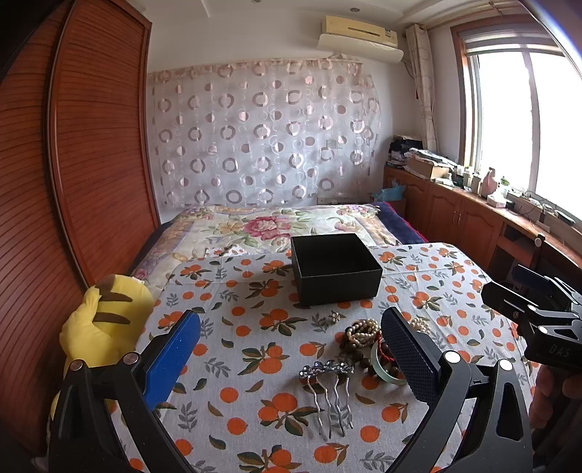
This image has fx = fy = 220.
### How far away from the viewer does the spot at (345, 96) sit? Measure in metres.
~1.786 m

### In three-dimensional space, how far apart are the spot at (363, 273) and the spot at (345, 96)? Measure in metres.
~2.163 m

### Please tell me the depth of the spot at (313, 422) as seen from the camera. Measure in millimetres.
~178 mm

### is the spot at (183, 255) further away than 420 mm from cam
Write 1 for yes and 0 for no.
1

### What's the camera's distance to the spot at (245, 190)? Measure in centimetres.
~214.3 cm

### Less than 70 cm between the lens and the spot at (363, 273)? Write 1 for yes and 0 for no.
1

